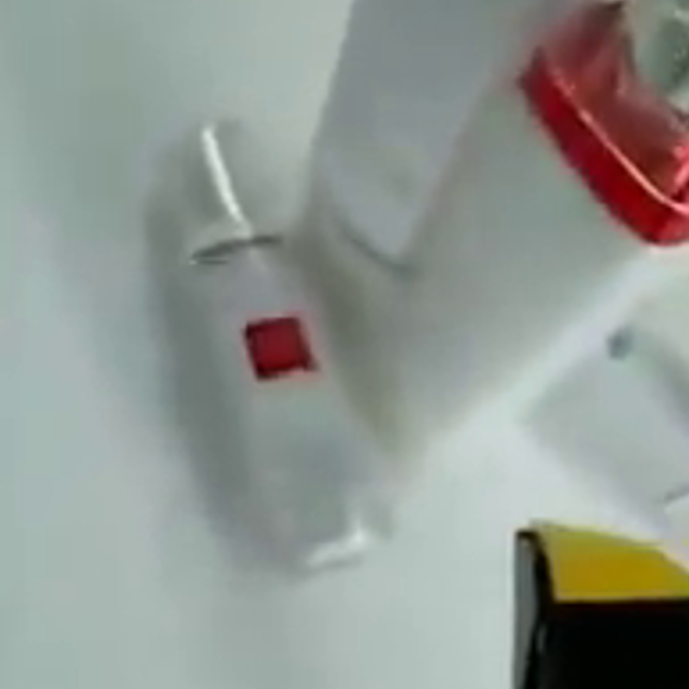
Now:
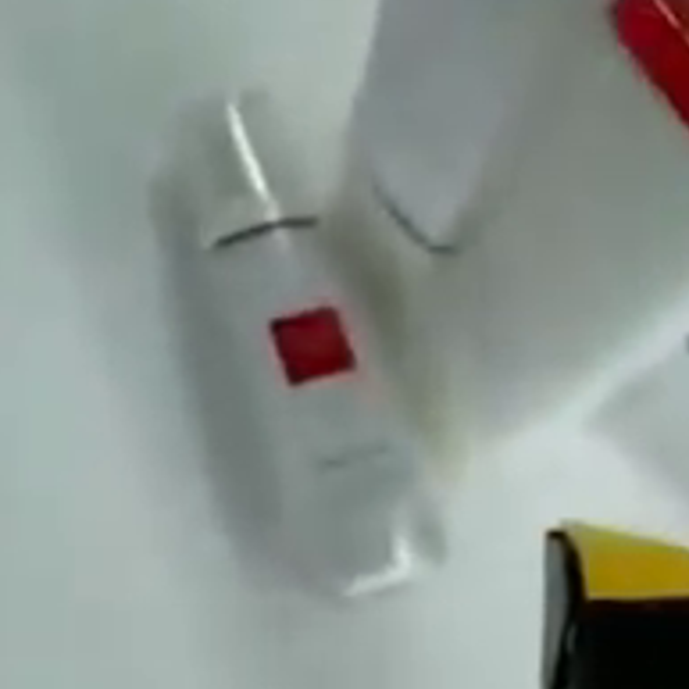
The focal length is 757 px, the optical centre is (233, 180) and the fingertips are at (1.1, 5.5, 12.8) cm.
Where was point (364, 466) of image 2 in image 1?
[325, 455]
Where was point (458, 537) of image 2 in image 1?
[406, 517]
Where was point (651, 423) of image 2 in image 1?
[582, 421]
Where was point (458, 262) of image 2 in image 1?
[413, 279]
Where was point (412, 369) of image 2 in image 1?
[366, 370]
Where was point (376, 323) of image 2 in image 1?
[335, 330]
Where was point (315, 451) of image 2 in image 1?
[282, 442]
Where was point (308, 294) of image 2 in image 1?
[276, 304]
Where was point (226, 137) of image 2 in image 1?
[204, 162]
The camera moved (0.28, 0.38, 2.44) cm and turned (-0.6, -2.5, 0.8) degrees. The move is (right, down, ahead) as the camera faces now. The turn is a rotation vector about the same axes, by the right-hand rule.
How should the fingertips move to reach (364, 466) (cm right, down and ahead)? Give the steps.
In image 1: (325, 455)
Lens distortion: too large to triangulate
Estimated depth ≈ 14.1 cm
Right of the camera ≈ 2.6 cm
Down from the camera ≈ 5.7 cm
Offset = (right, down, depth) - fingertips = (2.6, 5.7, 14.1) - (1.1, 5.5, 12.8) = (1.5, 0.2, 1.3) cm
Is that point where the fingertips would close? maybe
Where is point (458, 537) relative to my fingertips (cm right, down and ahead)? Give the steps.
In image 1: (406, 517)
Lens distortion: too large to triangulate
Estimated depth ≈ 16.1 cm
Right of the camera ≈ 5.4 cm
Down from the camera ≈ 8.5 cm
Offset = (right, down, depth) - fingertips = (5.4, 8.5, 16.1) - (1.1, 5.5, 12.8) = (4.3, 3.0, 3.3) cm
Is that point where the fingertips would close? no
